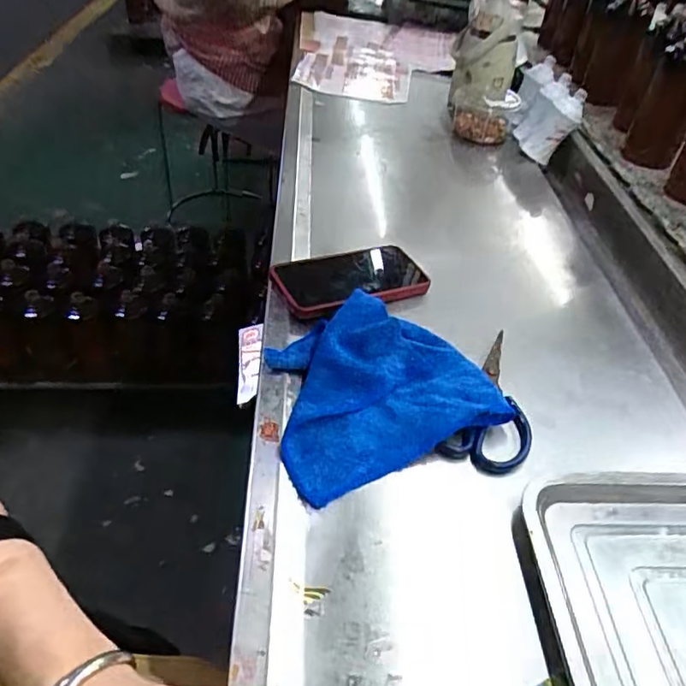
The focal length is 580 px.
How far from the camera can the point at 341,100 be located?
1.043 metres

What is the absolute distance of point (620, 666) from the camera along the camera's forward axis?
37.0 cm

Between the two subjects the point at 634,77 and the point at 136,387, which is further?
the point at 136,387

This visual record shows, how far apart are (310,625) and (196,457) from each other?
0.930 m

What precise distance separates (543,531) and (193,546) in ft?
2.819

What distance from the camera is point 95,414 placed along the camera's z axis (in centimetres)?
126.7

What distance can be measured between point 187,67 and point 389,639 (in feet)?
4.435

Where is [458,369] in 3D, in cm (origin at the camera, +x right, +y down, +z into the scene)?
(10.7, 2.4, 53.5)

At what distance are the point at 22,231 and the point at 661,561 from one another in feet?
4.774

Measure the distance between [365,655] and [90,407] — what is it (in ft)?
3.545

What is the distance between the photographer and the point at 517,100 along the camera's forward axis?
40.88 inches

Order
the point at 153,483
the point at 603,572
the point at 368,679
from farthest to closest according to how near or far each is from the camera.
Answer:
1. the point at 153,483
2. the point at 603,572
3. the point at 368,679

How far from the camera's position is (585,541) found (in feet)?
1.424

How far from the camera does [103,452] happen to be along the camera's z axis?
1.209m

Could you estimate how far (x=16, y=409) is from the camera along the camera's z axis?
3.960 ft

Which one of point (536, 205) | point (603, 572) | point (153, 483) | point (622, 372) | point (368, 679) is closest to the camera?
point (368, 679)

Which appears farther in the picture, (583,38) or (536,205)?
(583,38)

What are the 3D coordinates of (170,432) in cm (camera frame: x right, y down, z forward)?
(-38.4, 19.9, 128.3)

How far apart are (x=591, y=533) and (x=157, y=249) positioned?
45.24 inches

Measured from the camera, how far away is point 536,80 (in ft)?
3.478

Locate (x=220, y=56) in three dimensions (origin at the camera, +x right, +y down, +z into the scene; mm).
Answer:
(-273, -636, 1281)

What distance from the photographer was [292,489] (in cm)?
44.2

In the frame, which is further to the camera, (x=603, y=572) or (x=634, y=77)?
(x=634, y=77)
